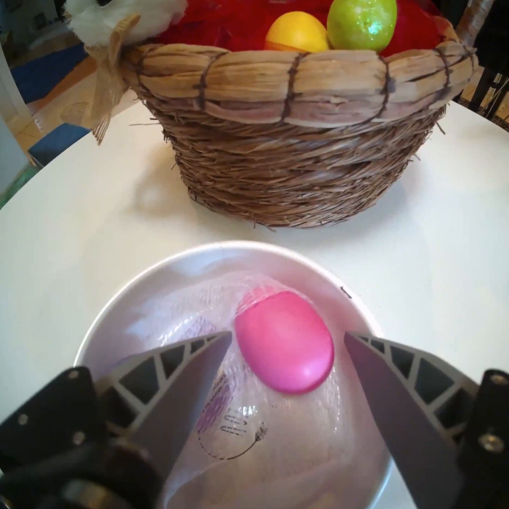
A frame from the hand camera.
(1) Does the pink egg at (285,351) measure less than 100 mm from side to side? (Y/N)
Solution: Y.
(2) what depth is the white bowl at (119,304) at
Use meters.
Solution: 0.121 m.
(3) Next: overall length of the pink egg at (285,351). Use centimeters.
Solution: 6.2 cm.
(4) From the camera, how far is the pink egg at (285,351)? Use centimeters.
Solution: 11.7 cm.
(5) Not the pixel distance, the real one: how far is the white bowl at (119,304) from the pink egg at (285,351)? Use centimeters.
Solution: 8.3 cm.
